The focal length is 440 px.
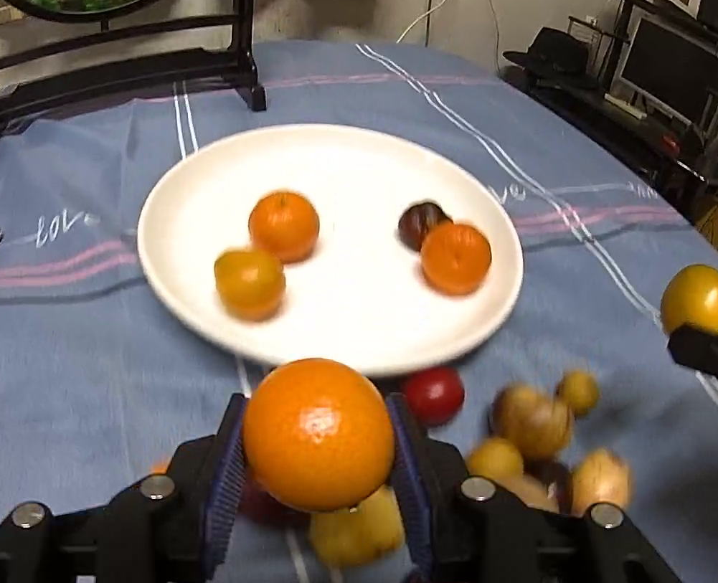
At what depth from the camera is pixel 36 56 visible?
0.348 meters

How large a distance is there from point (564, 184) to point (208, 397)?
0.400 meters

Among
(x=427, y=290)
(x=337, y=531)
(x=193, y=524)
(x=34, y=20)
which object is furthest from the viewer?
(x=34, y=20)

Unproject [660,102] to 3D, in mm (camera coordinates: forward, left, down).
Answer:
(1156, -1061, -641)

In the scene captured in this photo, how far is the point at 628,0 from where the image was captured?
1.091 meters

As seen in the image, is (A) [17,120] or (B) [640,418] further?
(A) [17,120]

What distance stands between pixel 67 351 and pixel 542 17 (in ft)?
5.408

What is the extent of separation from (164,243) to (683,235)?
523 mm

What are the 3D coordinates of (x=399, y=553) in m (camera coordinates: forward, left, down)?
(0.170, -0.020, 0.115)

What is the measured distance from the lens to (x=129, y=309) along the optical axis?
0.792ft

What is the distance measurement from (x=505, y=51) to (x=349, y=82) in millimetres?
987

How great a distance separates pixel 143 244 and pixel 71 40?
1.141 feet

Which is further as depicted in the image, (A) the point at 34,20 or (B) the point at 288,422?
(A) the point at 34,20

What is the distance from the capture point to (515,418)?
196 millimetres

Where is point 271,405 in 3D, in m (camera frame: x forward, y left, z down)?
(0.096, 0.020, 0.026)

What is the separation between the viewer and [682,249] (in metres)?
0.385

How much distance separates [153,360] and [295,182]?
0.624 ft

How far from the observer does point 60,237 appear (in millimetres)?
269

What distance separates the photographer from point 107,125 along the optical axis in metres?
0.408

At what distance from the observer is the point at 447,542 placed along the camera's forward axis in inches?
2.58

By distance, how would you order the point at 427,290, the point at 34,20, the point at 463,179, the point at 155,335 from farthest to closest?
the point at 34,20 → the point at 463,179 → the point at 427,290 → the point at 155,335

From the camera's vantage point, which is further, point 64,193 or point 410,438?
point 64,193

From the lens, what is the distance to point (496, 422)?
0.668 feet
